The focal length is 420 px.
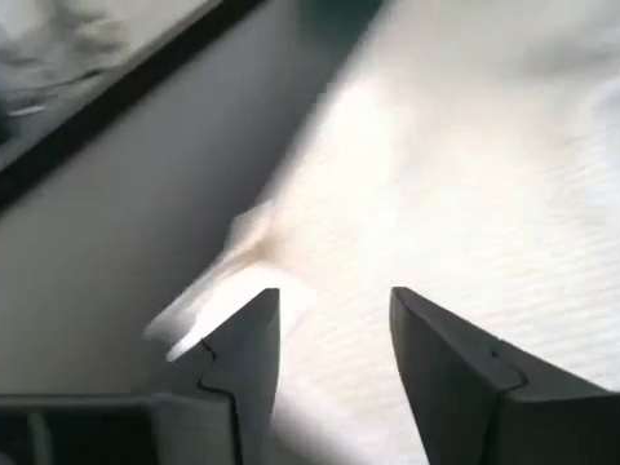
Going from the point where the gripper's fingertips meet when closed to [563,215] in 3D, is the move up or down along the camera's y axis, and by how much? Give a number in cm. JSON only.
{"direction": "up", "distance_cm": 2.8}

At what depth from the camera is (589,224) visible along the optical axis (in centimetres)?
19.4

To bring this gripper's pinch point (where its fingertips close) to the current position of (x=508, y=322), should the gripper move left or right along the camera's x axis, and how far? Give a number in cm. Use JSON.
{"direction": "right", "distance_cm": 7.5}

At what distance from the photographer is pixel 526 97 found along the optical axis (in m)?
0.254

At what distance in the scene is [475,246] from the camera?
7.87 inches

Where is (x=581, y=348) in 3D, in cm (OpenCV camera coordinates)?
(10.5, 4.5, 16.2)

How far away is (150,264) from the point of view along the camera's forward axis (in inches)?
9.40

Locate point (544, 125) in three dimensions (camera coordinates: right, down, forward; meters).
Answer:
(0.132, -0.060, 0.237)

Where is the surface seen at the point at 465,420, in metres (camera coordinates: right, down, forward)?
(0.025, 0.030, 0.067)

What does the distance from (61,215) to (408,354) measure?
0.279 m

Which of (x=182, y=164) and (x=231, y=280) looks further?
(x=182, y=164)

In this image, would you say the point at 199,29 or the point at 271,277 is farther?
the point at 199,29

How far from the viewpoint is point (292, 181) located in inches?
10.02

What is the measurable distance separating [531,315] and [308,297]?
0.097 m

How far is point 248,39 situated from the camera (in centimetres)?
38.1

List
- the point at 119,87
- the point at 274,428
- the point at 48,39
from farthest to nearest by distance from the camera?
the point at 48,39 > the point at 119,87 > the point at 274,428

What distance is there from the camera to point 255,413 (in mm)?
69

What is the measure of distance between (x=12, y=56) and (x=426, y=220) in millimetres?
3042

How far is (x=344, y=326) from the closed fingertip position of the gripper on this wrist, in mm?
83

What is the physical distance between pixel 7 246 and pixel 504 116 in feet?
1.089

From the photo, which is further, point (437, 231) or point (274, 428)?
point (437, 231)

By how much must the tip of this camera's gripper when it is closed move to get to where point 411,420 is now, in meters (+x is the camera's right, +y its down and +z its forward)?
(0.031, 0.052, 0.050)

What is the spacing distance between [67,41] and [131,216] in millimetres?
2869

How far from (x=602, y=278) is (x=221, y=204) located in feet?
0.647

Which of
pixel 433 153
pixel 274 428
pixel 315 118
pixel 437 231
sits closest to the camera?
pixel 274 428

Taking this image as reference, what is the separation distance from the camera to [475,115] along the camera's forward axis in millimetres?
254

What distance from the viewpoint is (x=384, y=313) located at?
189 millimetres
